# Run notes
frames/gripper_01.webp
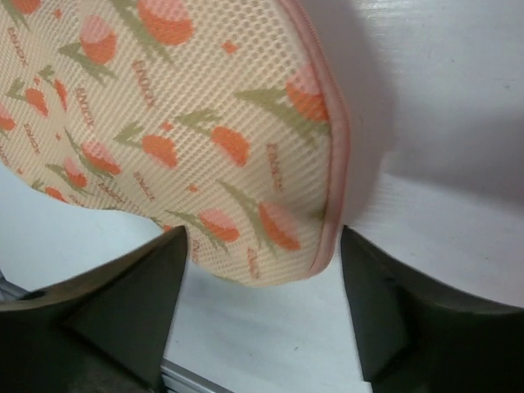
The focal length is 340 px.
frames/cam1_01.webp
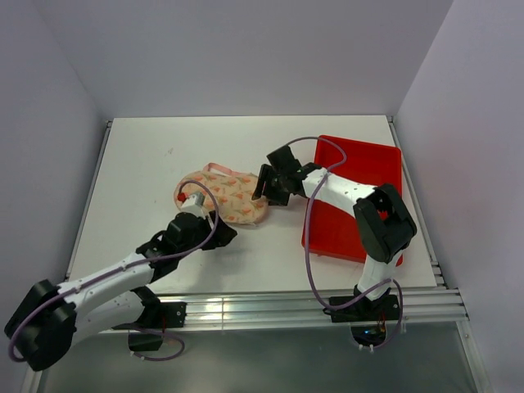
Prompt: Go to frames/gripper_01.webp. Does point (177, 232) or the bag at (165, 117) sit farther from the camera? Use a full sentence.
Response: Checking point (177, 232) against the bag at (165, 117), the farther from the camera turns out to be the bag at (165, 117).

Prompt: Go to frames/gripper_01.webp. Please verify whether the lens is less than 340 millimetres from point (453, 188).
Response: Yep.

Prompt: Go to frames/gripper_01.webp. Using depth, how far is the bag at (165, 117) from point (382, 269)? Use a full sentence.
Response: The real-world distance between the bag at (165, 117) and point (382, 269) is approximately 125 millimetres.

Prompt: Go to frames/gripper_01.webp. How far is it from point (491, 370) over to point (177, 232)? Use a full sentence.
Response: The Euclidean distance from point (491, 370) to point (177, 232) measures 112 millimetres.

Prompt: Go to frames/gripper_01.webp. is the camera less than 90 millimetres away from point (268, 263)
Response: Nope.

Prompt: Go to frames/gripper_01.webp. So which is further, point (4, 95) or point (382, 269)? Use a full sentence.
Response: Checking point (4, 95) against point (382, 269), the farther from the camera turns out to be point (4, 95).

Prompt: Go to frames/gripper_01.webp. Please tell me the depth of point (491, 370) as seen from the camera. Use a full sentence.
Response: Looking through the camera, point (491, 370) is about 50 millimetres away.

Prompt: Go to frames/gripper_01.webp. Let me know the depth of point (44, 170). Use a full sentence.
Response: From where the picture was taken, point (44, 170) is about 265 millimetres away.

